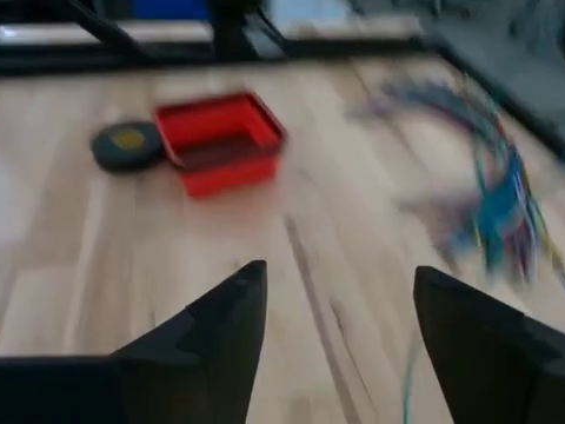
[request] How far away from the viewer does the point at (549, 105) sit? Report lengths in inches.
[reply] 82.8 in.
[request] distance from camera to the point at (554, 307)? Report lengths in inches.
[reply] 11.9 in.
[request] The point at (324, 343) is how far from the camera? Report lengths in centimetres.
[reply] 28.0 cm.
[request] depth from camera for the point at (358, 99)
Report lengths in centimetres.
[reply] 53.7 cm.
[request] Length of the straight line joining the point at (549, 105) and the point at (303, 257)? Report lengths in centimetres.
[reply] 243.2 cm.
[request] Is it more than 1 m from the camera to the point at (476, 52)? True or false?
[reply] True.
